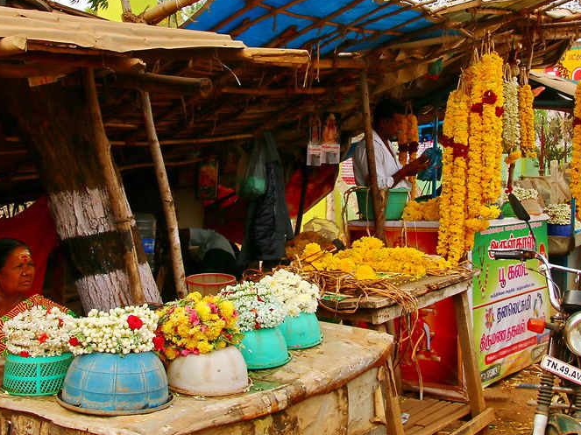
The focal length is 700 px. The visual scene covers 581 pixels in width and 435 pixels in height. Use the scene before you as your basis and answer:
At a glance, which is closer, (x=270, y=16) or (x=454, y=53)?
(x=270, y=16)

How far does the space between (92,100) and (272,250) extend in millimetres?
2556

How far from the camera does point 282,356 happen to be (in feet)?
10.1

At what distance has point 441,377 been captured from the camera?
5.95 m

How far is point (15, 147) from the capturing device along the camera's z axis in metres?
4.99

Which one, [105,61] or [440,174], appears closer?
[105,61]

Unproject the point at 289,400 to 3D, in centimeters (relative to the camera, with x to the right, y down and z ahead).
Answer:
(0, 71, 275)

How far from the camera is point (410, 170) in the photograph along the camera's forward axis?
6343mm

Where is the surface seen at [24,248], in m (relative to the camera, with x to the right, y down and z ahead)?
(-1.39, 0.16, 3.60)

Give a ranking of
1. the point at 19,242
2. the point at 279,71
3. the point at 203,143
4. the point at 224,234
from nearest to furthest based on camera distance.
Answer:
the point at 19,242, the point at 279,71, the point at 203,143, the point at 224,234

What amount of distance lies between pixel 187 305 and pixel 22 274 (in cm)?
122

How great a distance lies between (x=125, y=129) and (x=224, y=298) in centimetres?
286

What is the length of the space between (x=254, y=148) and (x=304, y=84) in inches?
48.1

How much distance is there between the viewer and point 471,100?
5640mm

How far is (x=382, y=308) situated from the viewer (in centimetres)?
422

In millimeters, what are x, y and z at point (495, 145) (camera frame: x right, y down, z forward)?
(1570, -554, 5564)

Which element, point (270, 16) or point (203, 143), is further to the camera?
point (203, 143)

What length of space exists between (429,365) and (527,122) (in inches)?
93.3

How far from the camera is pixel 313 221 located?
6757mm

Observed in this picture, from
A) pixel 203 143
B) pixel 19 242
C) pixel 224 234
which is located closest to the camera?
pixel 19 242

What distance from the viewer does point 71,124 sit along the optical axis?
3.74 meters

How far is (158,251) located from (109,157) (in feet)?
8.44

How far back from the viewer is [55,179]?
3.77 meters
